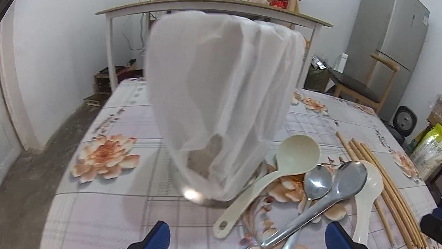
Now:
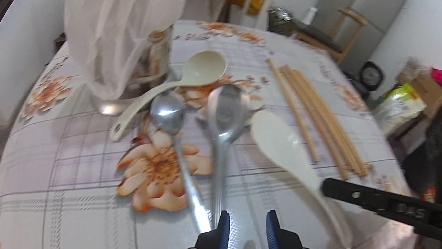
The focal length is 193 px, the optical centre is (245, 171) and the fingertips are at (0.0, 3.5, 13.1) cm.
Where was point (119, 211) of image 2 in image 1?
out of view
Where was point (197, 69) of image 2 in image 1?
[291, 155]
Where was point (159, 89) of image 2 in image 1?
[264, 183]
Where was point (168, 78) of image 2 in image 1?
[263, 166]
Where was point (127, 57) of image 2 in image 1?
[246, 158]
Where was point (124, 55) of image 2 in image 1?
[241, 153]
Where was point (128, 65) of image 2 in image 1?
[245, 165]
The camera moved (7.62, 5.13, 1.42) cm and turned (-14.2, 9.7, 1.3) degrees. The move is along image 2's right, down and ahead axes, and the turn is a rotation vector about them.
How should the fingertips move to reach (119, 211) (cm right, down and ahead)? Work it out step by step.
In image 1: out of view, so can't triangulate
Depth ~ 12.7 cm
Right of the camera ~ -10.0 cm
Down from the camera ~ 3.2 cm
From the fingertips = (right, down, depth) - fingertips = (-10.0, 3.2, 12.7) - (0.0, 3.5, 13.1) = (-10.0, -0.3, -0.4) cm
Between the fingers? no
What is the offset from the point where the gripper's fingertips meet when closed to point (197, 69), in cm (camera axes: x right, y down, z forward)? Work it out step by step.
In image 1: (291, 155)
Lens distortion: too large to triangulate
Depth ~ 22.4 cm
Right of the camera ~ -6.3 cm
Down from the camera ~ -13.4 cm
From the fingertips = (right, down, depth) - fingertips = (-6.3, -13.4, 22.4) - (0.0, 3.5, 13.1) = (-6.3, -16.9, 9.3) cm
Between the fingers? no
